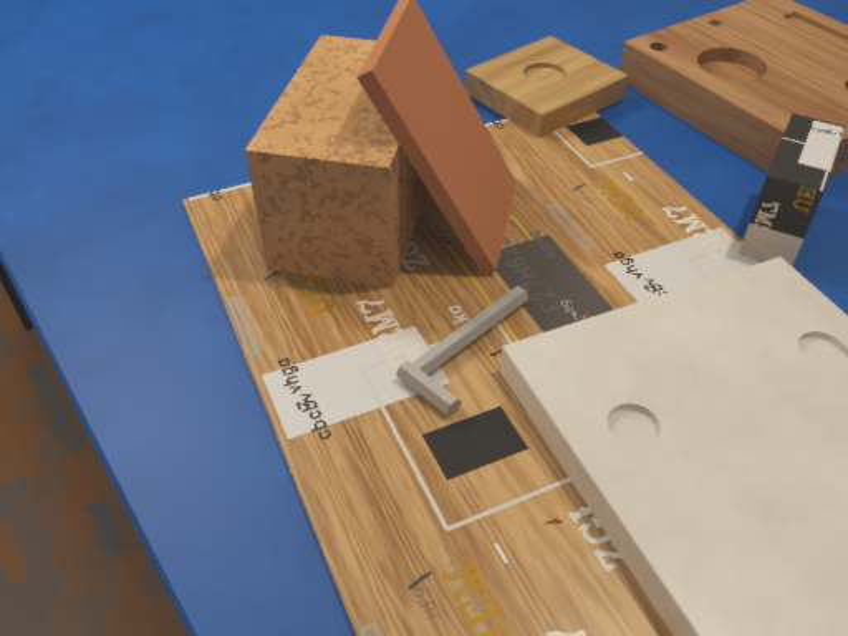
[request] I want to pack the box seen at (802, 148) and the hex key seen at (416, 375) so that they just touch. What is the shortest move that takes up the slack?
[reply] 4.6in
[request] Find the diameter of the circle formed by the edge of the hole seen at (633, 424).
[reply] 0.8in
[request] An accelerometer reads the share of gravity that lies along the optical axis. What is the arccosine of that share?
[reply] 45°
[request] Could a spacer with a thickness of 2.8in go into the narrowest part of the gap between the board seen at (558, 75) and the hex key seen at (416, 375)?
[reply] yes
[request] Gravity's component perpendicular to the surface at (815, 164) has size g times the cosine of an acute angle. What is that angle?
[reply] 0°
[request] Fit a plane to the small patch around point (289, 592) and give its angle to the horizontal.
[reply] 0°
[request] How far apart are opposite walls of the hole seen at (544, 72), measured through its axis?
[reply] 1.1in
